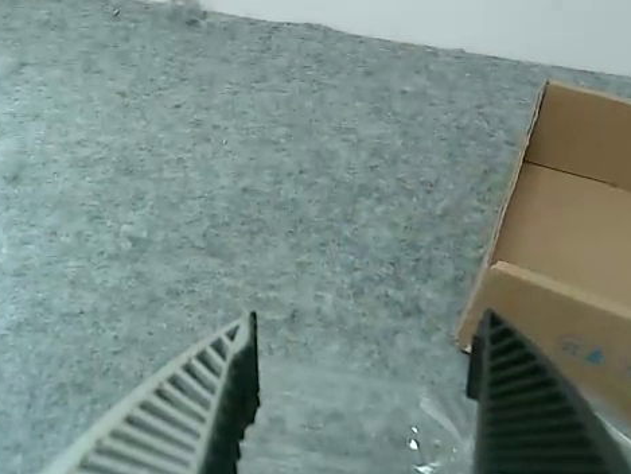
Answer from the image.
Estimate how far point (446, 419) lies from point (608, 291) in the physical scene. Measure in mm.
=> 112 mm
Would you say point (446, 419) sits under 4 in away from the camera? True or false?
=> False
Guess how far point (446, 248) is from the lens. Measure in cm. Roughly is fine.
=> 31 cm
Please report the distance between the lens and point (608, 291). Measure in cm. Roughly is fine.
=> 29 cm
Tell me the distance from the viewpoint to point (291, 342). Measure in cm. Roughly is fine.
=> 26 cm
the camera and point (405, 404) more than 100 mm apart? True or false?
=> True
